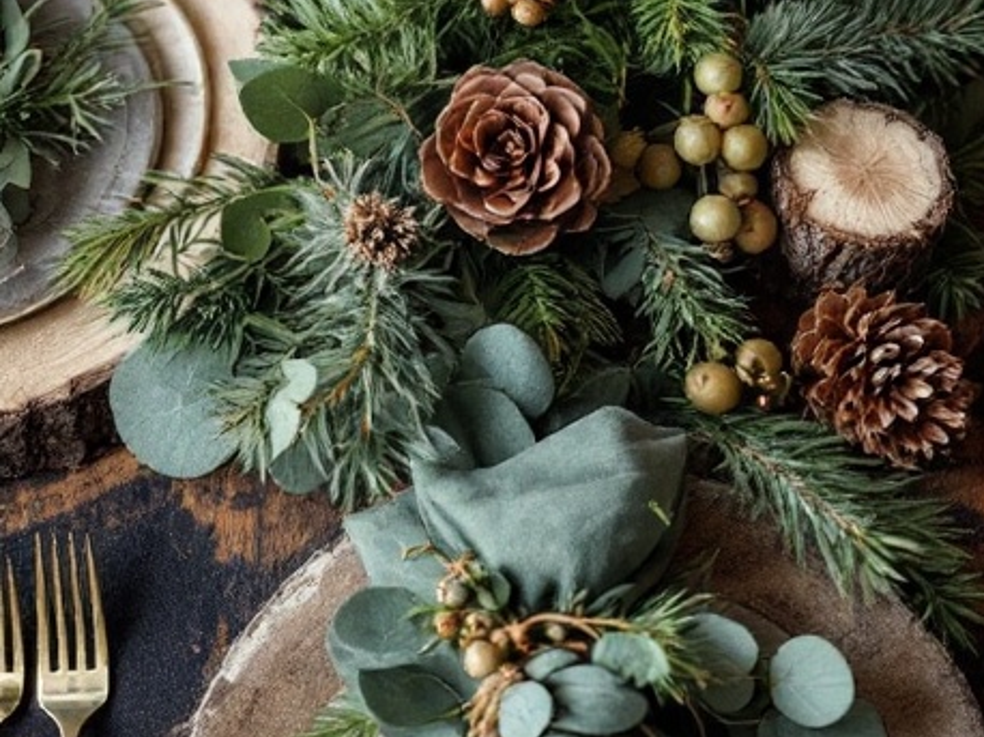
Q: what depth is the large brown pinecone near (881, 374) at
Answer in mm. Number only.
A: 944
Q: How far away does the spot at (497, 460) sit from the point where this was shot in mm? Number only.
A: 930
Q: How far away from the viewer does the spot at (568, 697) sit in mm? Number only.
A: 870
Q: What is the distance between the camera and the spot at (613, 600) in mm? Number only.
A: 887
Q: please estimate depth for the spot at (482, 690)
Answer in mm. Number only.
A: 879
